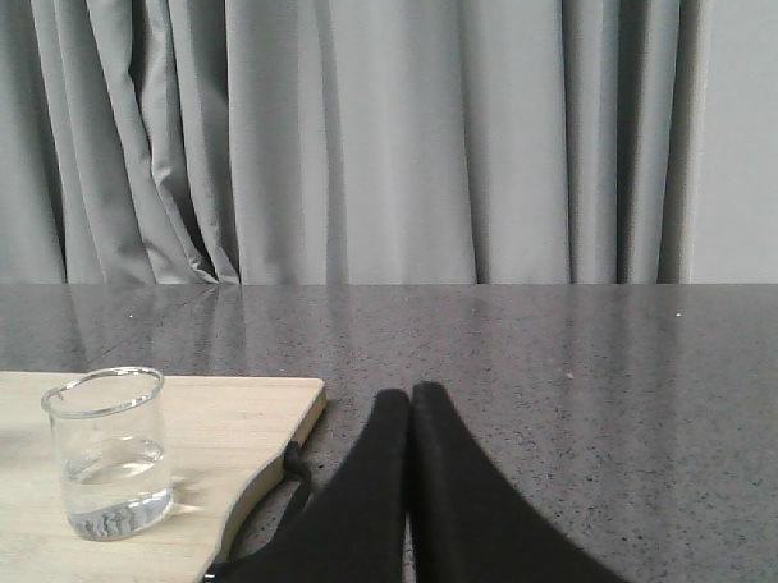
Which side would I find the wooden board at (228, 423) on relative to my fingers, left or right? Left.
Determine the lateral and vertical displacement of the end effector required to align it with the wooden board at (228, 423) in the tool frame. Shift 0.108 m to the left and 0.150 m down.
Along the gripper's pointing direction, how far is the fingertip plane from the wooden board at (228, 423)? 0.220 m along the approach axis.
